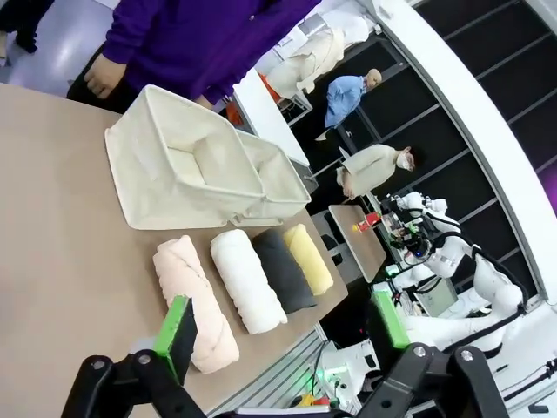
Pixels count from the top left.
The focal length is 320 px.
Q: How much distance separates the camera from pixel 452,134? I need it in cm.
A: 413.7 cm.
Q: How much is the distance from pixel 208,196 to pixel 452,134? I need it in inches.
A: 184.1 in.
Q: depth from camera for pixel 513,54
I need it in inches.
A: 132.2 in.
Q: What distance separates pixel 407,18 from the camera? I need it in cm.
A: 419.5 cm.
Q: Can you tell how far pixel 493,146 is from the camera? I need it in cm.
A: 364.0 cm.
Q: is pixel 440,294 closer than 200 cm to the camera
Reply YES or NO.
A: NO.
